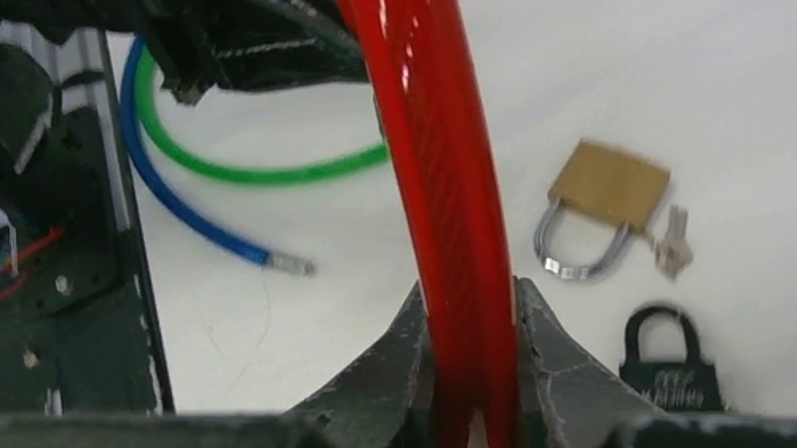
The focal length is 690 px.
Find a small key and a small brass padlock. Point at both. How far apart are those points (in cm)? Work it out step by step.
Small key: pixel (671, 246), depth ≈ 43.5 cm
Small brass padlock: pixel (611, 185), depth ≈ 45.5 cm
Gap in the image plane ≈ 5.2 cm
Depth gap = 45.5 - 43.5 = 2.0 cm
Total distance = √(gap in the image plane² + depth gap²) = √(5.2² + 2.0²) = 5.6 cm
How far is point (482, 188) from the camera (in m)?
0.09
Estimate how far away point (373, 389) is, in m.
0.09
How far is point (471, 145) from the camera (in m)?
0.09
